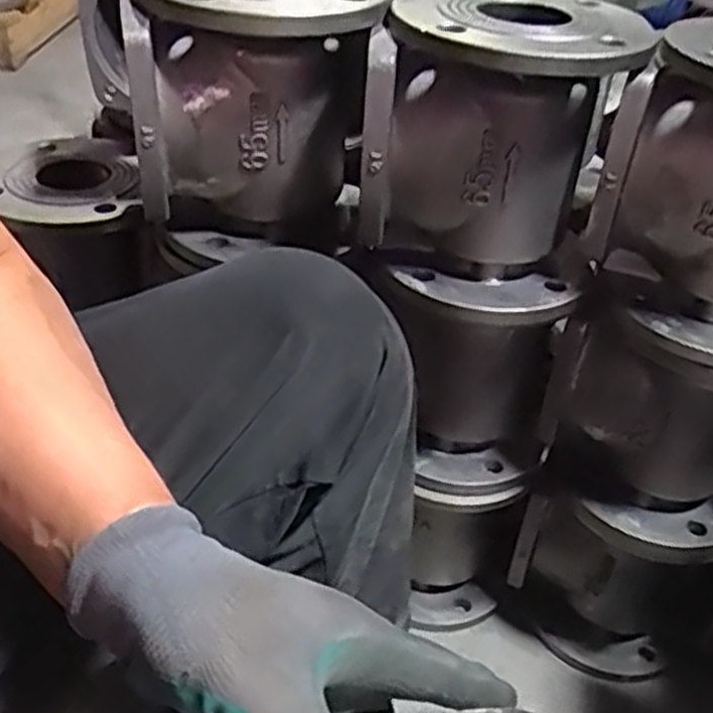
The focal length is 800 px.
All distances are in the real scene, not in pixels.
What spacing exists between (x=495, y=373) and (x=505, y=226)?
205mm

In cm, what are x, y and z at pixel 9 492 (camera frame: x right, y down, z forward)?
(-15.1, 5.9, 35.2)

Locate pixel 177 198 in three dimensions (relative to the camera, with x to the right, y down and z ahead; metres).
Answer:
(-0.142, -0.125, 0.640)

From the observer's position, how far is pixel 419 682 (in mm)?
330

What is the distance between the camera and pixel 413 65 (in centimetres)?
54.2

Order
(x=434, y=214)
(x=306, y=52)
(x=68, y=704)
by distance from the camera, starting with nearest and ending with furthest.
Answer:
(x=306, y=52) → (x=434, y=214) → (x=68, y=704)

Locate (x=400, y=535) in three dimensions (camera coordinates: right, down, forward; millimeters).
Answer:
(32, 131, 586)

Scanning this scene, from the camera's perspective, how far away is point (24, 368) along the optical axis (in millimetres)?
372

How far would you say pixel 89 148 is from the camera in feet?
2.787

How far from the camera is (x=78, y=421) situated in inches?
14.15

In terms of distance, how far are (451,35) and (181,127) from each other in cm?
20.0

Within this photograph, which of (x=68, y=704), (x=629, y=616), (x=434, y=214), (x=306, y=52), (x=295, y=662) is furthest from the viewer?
(x=629, y=616)

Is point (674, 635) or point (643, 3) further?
point (674, 635)

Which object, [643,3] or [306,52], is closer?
[306,52]

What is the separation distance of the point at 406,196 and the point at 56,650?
1.819ft

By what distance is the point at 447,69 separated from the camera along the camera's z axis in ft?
1.789

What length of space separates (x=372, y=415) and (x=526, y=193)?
8.99 inches

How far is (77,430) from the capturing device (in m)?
0.354

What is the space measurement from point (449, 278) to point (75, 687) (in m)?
0.531

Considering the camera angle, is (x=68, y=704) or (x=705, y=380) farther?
(x=68, y=704)

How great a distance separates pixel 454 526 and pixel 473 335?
27.0 centimetres

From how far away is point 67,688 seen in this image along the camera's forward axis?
772 millimetres

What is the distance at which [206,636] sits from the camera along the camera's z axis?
0.953 ft
